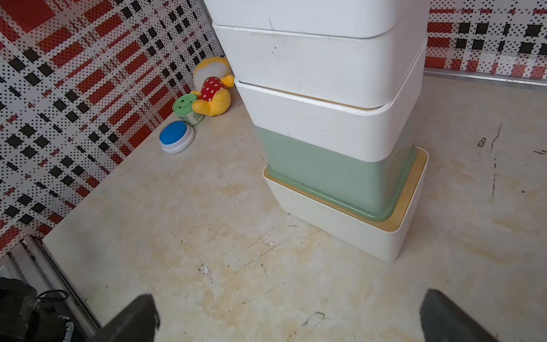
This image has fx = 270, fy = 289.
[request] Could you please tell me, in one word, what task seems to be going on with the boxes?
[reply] Stacking
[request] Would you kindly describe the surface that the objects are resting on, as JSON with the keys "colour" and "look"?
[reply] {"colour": "beige", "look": "marble-like with dark marks"}
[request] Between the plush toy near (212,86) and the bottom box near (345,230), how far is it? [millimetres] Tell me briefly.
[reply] roughly 491 millimeters
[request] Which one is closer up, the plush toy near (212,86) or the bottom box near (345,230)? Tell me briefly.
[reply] The bottom box is in front.
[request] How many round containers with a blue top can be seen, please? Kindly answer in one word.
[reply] One
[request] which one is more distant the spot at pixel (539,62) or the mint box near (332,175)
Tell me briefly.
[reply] It's the spot at pixel (539,62).
